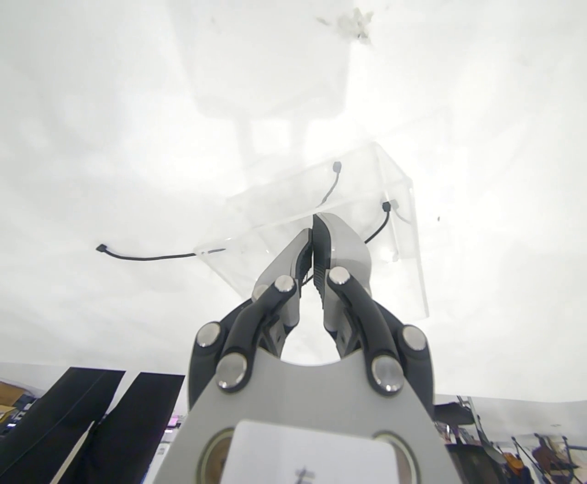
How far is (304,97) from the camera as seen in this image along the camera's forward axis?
0.092 m

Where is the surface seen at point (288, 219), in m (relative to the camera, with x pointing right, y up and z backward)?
(-0.015, 0.004, -0.133)

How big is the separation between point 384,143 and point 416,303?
5.99 inches

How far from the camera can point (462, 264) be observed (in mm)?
153

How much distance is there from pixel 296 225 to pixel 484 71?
115mm

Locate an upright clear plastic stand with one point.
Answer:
[407, 238]

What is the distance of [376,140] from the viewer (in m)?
0.102

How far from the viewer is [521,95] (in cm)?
8.8

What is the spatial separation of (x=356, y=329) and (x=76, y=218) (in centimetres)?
19.0

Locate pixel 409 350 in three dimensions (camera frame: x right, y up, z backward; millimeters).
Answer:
(30, -38, -63)

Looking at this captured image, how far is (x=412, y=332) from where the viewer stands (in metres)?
0.067

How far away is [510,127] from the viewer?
3.79 inches

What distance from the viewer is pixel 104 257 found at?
0.524ft

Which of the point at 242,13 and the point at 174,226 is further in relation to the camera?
the point at 174,226

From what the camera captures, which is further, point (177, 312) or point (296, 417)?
point (177, 312)

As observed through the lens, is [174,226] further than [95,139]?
Yes

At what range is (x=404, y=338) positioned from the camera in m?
0.065

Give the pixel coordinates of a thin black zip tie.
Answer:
[146, 258]

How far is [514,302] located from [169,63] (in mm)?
288
